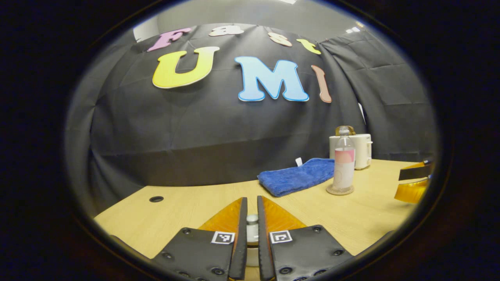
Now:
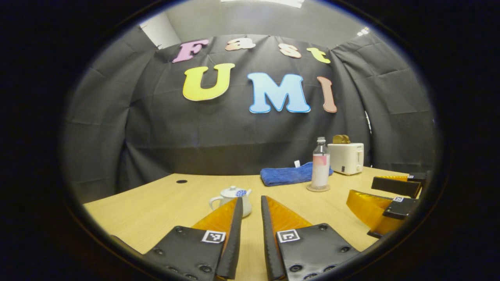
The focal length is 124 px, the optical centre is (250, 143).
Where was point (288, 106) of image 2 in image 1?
[285, 93]
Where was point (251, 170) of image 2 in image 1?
[246, 175]
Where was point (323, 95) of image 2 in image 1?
[318, 84]
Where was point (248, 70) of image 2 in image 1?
[235, 54]
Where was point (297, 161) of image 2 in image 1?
[298, 159]
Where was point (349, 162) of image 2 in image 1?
[359, 155]
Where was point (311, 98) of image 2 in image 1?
[308, 86]
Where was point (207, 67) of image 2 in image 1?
[185, 51]
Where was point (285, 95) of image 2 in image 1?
[280, 81]
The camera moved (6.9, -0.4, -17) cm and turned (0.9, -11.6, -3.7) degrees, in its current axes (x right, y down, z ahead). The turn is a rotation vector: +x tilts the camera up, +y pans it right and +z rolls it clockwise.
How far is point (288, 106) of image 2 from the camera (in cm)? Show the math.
Same point in image 1: (285, 93)
Lens distortion: too large to triangulate
Depth by eye ≈ 67.9 cm
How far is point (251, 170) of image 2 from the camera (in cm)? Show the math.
Same point in image 1: (246, 175)
Lens distortion: too large to triangulate
Depth by eye ≈ 70.2 cm
